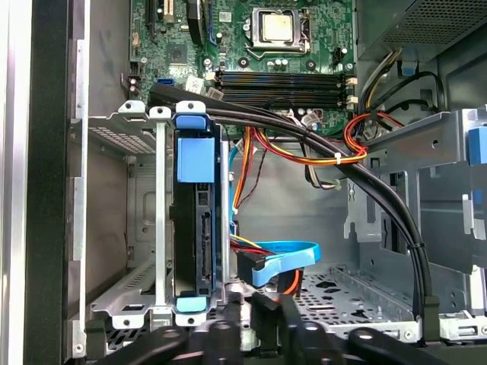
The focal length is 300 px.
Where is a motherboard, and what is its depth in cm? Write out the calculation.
Pixel: (276, 55)
Edge pixels: (130, 67), (353, 67)
Size in the image = 353 - 130 = 223 px
Real size ≈ 24.0 cm
Distance from the camera = focal length × real size / size in the image = 300 × 24.0 / 223 = 32.3 cm
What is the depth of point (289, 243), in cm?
21.8
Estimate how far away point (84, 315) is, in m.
0.158
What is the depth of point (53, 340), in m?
0.150
